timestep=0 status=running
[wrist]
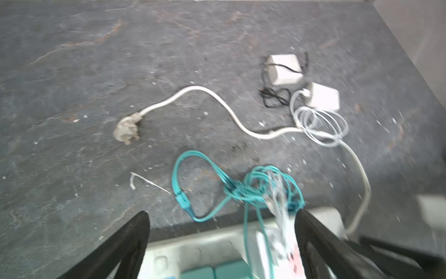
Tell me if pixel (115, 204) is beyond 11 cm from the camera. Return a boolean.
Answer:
True
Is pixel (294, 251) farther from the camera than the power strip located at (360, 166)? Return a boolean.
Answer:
False
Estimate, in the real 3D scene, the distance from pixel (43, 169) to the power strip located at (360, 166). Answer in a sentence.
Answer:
It comes to 54.8 cm.
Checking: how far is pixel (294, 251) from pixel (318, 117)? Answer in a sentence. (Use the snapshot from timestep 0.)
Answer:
It's about 24.5 cm.
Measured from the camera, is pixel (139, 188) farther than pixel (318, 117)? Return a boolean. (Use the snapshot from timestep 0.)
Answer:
False
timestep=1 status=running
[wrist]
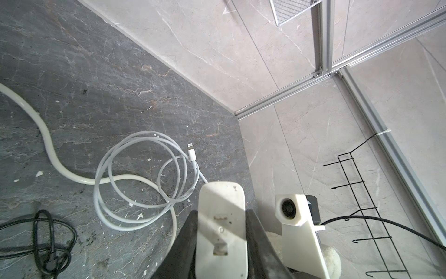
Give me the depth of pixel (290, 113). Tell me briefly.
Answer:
Approximately 70.9 cm.
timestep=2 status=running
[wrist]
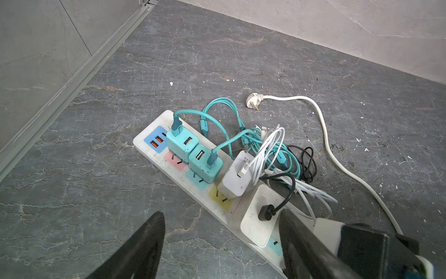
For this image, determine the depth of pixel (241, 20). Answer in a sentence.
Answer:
It's 51.2 cm away.
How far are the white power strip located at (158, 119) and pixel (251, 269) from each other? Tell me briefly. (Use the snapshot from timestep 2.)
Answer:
Looks like 25.0 cm.
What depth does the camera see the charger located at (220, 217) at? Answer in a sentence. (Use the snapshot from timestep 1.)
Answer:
It's roughly 8.2 cm from the lens.
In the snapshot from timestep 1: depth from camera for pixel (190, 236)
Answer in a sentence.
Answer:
I'd estimate 7.4 cm.
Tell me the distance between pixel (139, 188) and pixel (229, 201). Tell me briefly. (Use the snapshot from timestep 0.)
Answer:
Close to 14.1 cm.
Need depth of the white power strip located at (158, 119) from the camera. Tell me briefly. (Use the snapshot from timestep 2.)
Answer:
Maybe 26.2 cm.
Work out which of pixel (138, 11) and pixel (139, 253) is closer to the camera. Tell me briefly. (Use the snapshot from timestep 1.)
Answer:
Closer: pixel (139, 253)
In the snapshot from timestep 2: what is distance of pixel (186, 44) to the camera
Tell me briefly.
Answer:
Around 40.7 cm.
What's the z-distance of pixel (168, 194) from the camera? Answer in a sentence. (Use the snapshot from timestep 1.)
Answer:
Pixel (168, 194) sits about 30.6 cm away.
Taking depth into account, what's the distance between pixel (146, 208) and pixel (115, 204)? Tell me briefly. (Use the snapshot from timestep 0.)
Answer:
Roughly 4.6 cm in a straight line.
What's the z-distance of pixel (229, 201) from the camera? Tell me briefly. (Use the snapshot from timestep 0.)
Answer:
Looks like 25.5 cm.
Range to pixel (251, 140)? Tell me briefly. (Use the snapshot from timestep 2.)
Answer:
Estimated at 28.5 cm.
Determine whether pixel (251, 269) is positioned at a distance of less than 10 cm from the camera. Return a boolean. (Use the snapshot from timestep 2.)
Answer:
False
